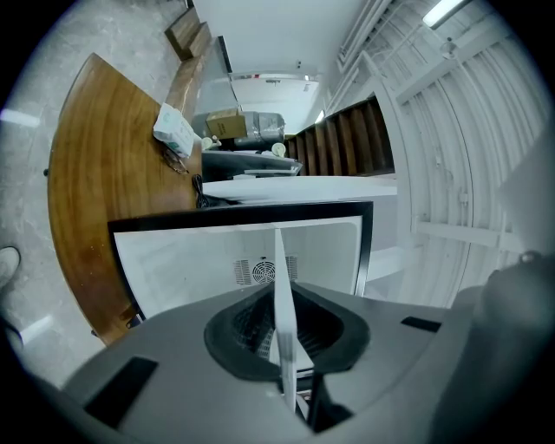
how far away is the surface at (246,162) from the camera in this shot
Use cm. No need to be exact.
I'd estimate 118 cm.
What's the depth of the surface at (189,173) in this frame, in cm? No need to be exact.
Close to 47 cm.
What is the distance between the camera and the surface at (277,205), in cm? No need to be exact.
The depth is 15 cm.
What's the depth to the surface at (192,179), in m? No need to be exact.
0.50 m from the camera.
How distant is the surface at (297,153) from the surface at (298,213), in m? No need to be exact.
About 3.02 m apart.
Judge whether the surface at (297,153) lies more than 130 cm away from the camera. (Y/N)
Y.
